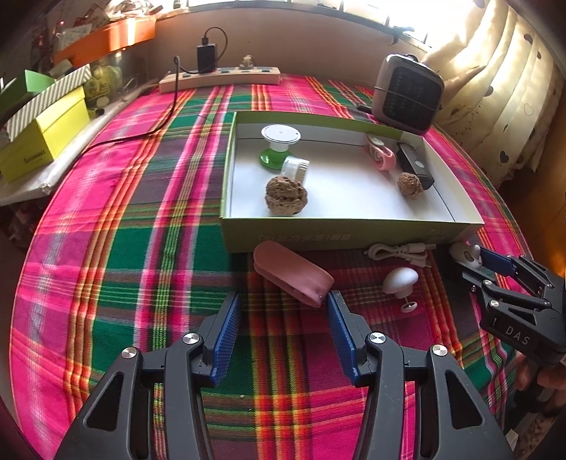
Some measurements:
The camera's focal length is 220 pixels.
The power strip at (225, 75) or the green shallow box at (356, 206), which one's closer?
Answer: the green shallow box
Not the length, the width: how wide is the pink oblong case at (303, 280)? (Unit: mm)
Answer: about 21 mm
What's the depth of the pink oblong case at (303, 280) in this frame? (Unit: mm)
Answer: about 115 mm
What's the real length of the pink oblong case at (303, 280), longest dimension? (Unit: mm)
Answer: about 47 mm
For the log: distance between the pink oblong case at (303, 280) and the green shallow box at (356, 206)? (Unit: mm)
Answer: about 96 mm
